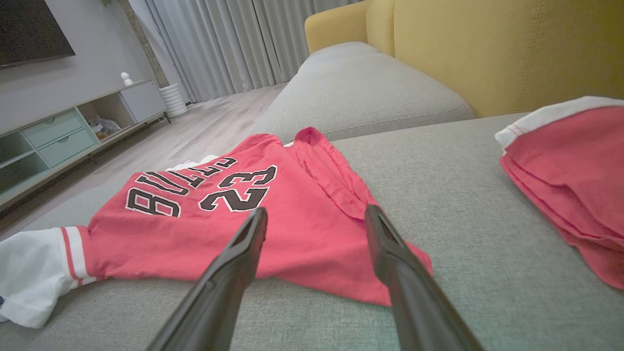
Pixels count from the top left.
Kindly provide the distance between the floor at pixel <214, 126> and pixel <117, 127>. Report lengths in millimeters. about 994 mm
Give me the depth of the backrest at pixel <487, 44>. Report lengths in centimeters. about 47.1 cm
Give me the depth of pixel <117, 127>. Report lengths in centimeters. about 225.8 cm
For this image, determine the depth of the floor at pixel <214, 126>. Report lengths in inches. about 85.5 in
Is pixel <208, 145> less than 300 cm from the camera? yes
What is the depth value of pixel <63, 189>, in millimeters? about 1715 mm
